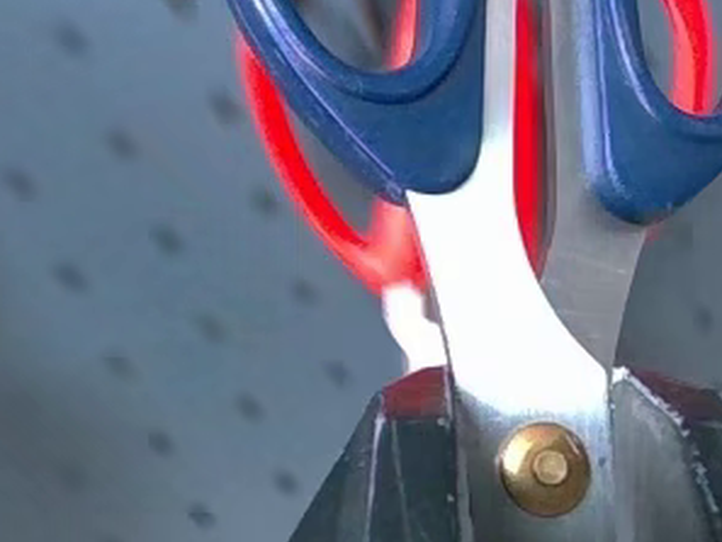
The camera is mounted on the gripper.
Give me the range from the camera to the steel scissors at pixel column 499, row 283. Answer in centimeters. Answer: 10.0
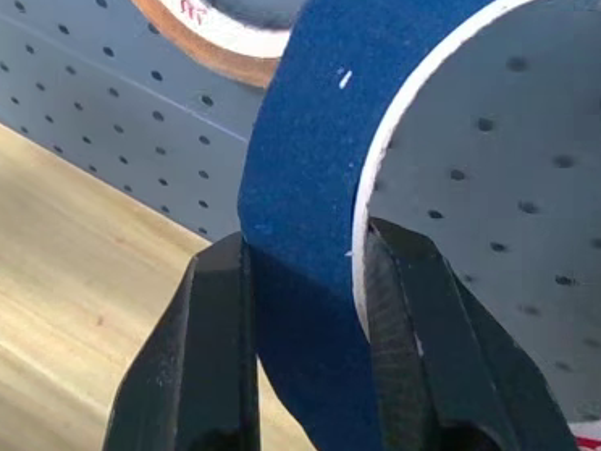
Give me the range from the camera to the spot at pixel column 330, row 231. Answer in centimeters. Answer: 9.6
